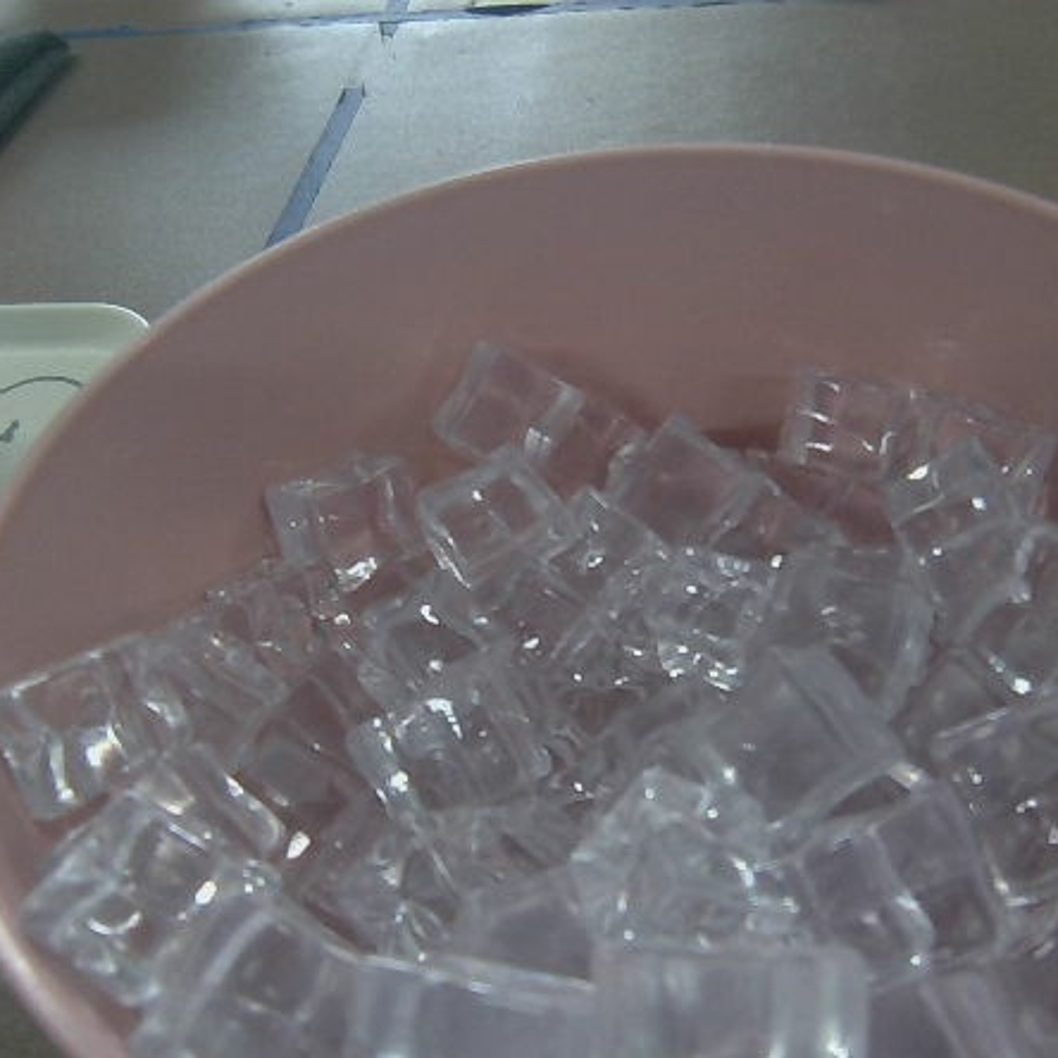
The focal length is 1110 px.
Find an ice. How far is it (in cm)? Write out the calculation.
Location: (737, 1047)
Endpoints: (604, 1043), (866, 1043)
Size in pixels = 866 - 604 = 262 px
Real size: about 2.4 cm
Depth = focal length * real size / size in pixels = 1110 * 2.4 / 262 = 10.2 cm
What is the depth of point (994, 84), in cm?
43.3
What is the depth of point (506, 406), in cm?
23.8
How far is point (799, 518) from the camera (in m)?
0.216
